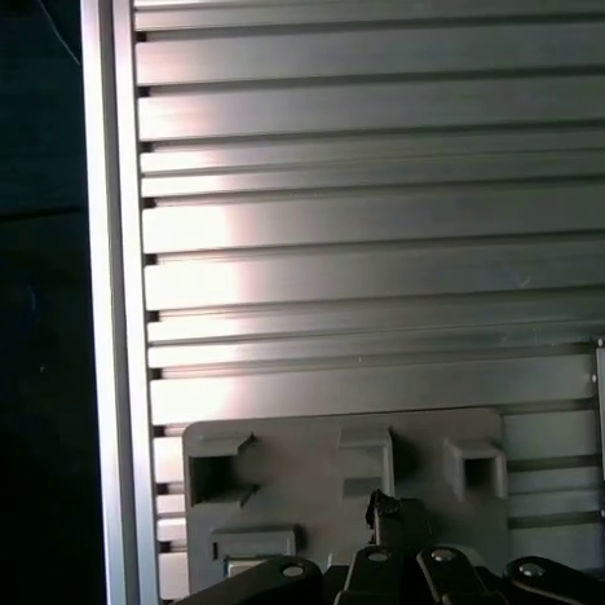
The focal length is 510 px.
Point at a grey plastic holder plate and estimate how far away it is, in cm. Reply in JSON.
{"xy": [275, 488], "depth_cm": 34.6}
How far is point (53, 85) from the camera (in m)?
1.217
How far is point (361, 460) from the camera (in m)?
0.347
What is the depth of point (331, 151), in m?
0.361
